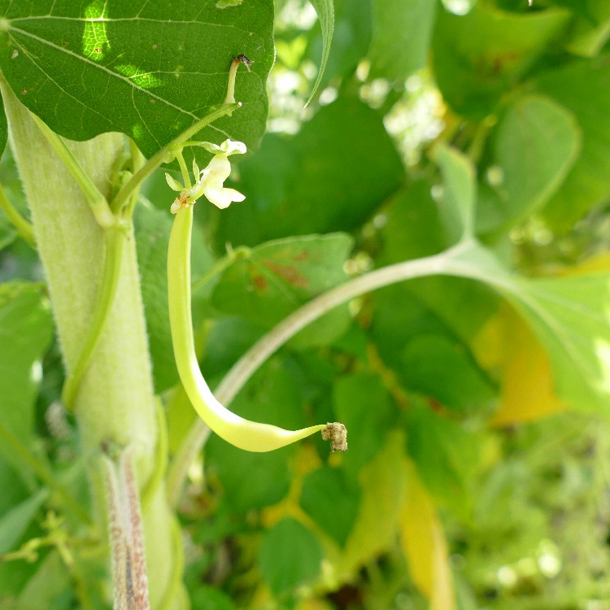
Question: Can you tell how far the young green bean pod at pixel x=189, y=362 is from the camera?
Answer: Estimated at 23.5 centimeters.

